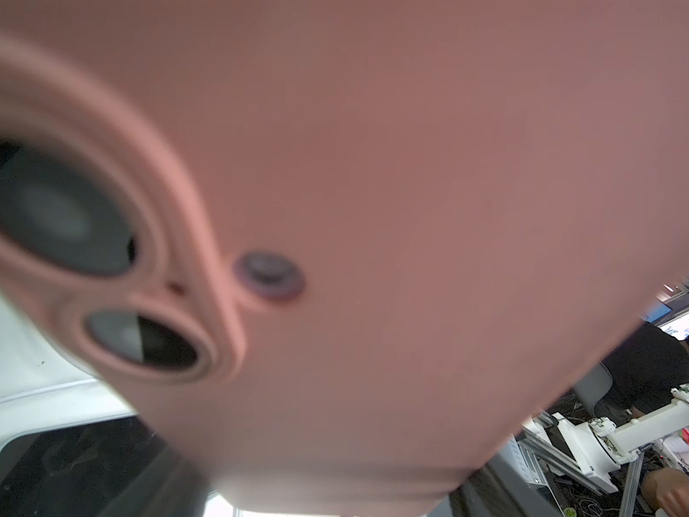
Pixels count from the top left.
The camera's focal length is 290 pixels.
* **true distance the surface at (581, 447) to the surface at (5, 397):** 116.7 centimetres
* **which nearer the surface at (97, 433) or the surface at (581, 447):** the surface at (97, 433)
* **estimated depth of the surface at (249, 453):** 6.2 centimetres
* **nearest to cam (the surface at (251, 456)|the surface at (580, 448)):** the surface at (251, 456)
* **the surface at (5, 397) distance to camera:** 19.3 centimetres
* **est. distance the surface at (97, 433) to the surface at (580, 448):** 110.1 centimetres
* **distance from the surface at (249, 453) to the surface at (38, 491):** 23.8 centimetres
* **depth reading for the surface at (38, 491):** 17.8 centimetres
